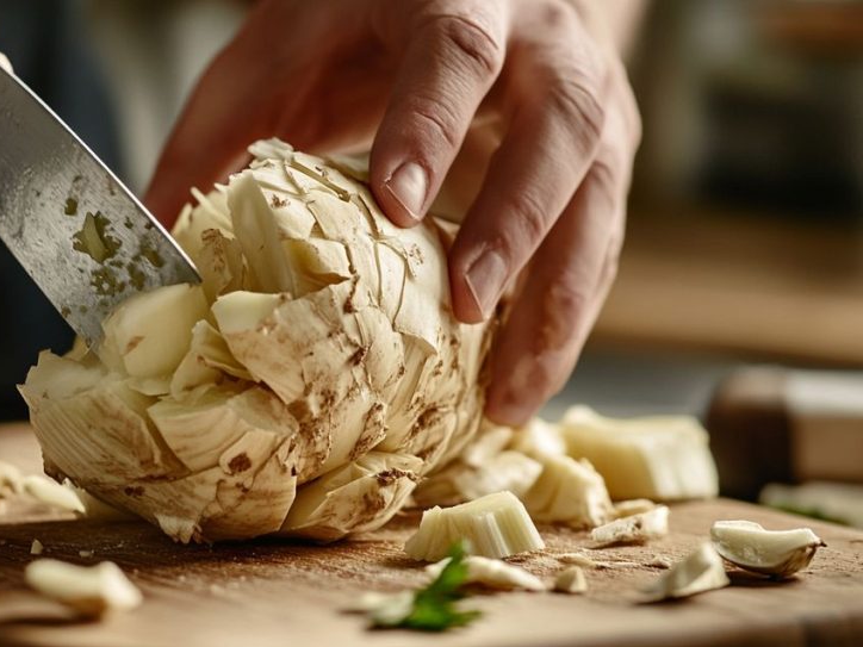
Give the depth of the knife blade seen at (33, 180) relative to the camera.
It's roughly 580mm from the lens.

Find the depth of the spot at (805, 406).
718mm from the camera.

How far is the peeled celery root seen at (273, 368) from where the picture was taken?
Around 529mm.

camera to the parsley sprig seen at (435, 601) distance pls
479mm, roughly.

what is distance of the spot at (26, 234) to the camera
582mm.

Which is the far one, the spot at (398, 7) or the spot at (209, 472)?
The spot at (398, 7) is further.

